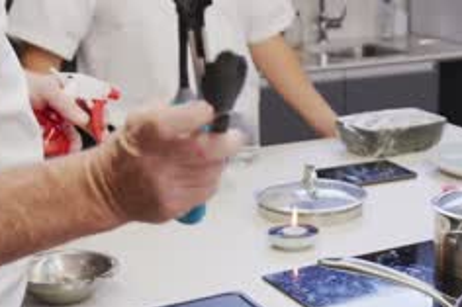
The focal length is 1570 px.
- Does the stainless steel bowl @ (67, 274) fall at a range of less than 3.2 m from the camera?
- Yes.
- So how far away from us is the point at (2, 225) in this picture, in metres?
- 1.83 m.
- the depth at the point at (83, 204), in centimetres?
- 183 cm.
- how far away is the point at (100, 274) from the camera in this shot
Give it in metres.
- 2.41 m.
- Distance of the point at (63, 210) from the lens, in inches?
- 72 in.
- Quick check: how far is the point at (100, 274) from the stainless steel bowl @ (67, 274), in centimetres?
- 6 cm.
